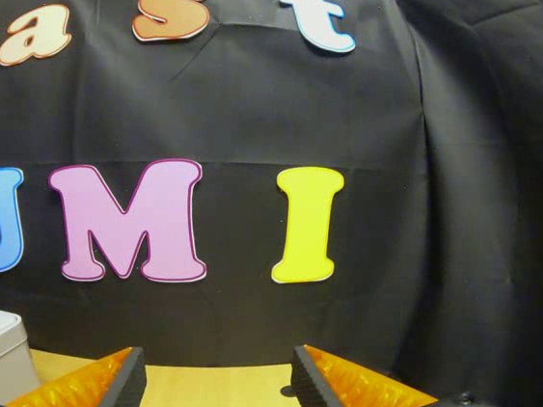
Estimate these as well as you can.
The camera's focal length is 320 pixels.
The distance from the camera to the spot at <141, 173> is 64 cm.
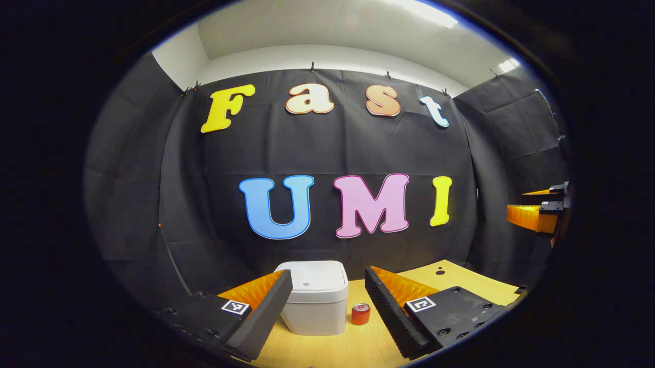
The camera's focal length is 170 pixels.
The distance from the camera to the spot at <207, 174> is 66 cm.
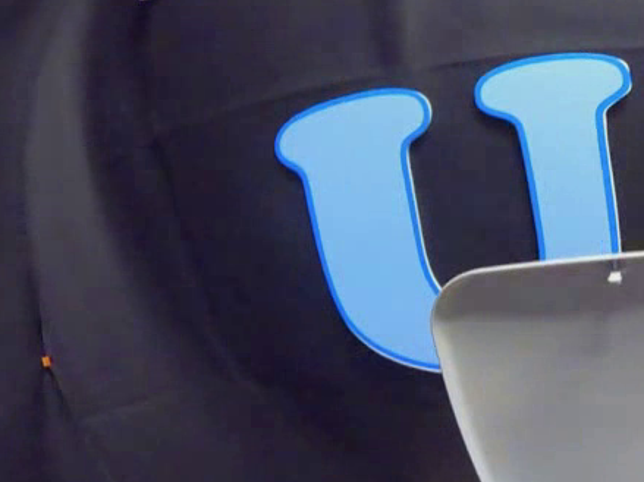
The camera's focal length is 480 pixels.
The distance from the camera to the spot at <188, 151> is 57 cm.
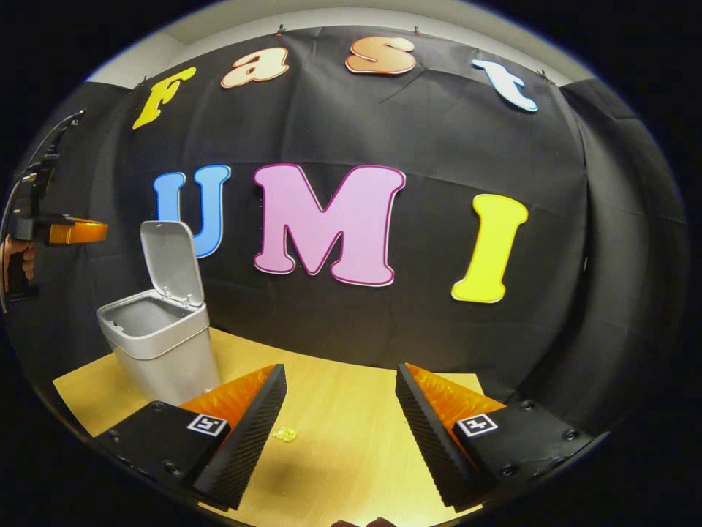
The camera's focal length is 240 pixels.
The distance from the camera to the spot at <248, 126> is 48 cm.
